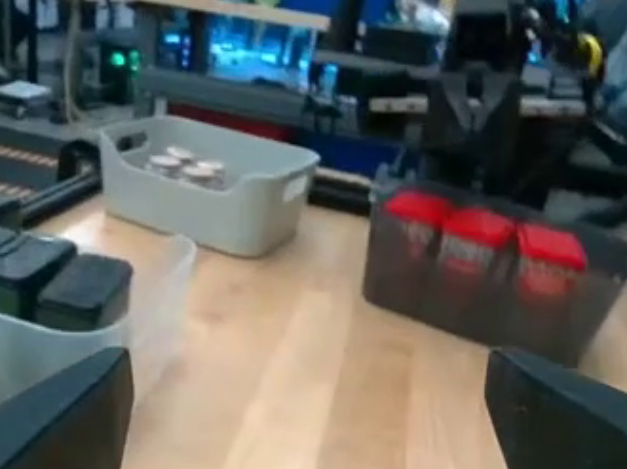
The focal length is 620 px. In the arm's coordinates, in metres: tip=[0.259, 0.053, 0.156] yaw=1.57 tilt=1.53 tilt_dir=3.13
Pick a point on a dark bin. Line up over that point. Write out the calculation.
Dark bin: at (494, 264)
Going straight down, the gripper lands: below the image
Gap right in the image ≈ 0.187 m
Gap up in the image ≈ 0.335 m
Image right, in the arm's axes = (cos(yaw), sin(yaw)) = (cos(1.57), sin(1.57)) = (0.001, 1.000)
Image up, in the arm's axes = (-sin(yaw), cos(yaw)) = (-1.000, 0.001)
Move = gap right × image right + gap up × image up = 0.187 × (0.001, 1.000) + 0.335 × (-1.000, 0.001) = (-0.335, 0.187) m
New position = tip + move = (0.259, 0.053) + (-0.335, 0.187) = (-0.076, 0.240) m
Length of the move = √((-0.335)² + 0.187²) = 0.384 m
Lined up already (within 0.02 m)? 0.384 ≥ 0.02, so no
